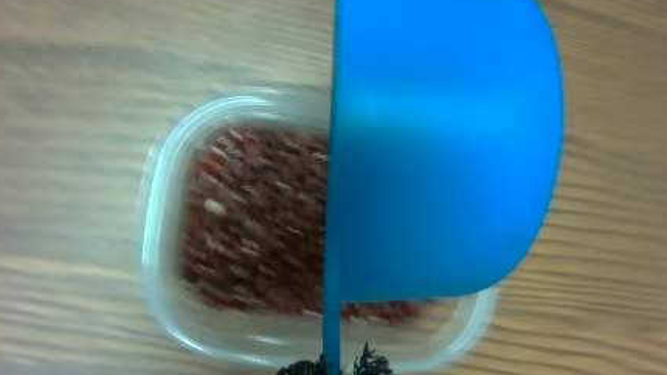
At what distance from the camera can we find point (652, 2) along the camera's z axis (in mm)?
335

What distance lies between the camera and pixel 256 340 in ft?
0.743

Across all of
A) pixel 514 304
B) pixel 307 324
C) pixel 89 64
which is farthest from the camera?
pixel 514 304

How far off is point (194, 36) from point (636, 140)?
11.38 inches

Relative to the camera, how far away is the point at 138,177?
0.898ft

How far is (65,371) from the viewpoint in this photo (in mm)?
267

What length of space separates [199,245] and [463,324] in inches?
5.17

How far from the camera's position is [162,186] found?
0.679ft

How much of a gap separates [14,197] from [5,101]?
0.049m

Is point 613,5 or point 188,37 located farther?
point 613,5

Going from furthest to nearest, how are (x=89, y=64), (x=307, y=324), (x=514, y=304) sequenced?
(x=514, y=304) > (x=89, y=64) > (x=307, y=324)

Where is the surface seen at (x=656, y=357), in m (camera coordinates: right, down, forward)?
(0.223, 0.117, 0.333)

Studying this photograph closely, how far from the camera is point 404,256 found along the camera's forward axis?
0.101 metres

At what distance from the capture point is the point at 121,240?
10.71 inches

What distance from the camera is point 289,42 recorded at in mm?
289

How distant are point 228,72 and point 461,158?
0.208m

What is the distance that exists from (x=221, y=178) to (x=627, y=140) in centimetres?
26.7

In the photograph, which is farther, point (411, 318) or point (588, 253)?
point (588, 253)

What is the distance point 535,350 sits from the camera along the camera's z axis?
1.039 ft

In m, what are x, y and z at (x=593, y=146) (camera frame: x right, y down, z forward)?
(0.171, -0.027, 0.326)

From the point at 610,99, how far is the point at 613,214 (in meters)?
0.076

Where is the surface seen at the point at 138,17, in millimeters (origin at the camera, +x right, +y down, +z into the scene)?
(-104, -91, 274)
